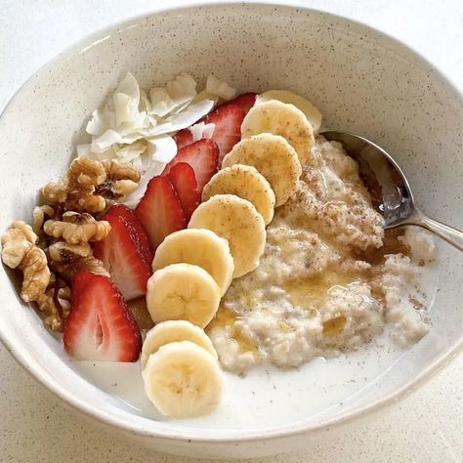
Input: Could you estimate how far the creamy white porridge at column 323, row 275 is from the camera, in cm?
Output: About 43.3 cm
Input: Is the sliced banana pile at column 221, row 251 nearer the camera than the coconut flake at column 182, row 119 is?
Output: Yes
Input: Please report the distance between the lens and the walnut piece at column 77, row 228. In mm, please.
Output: About 414 mm
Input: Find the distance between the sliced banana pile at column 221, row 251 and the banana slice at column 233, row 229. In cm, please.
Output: About 1.8 cm
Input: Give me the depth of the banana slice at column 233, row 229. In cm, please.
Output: About 42.5 cm
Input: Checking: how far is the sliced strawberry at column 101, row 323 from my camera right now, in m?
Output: About 0.395 m
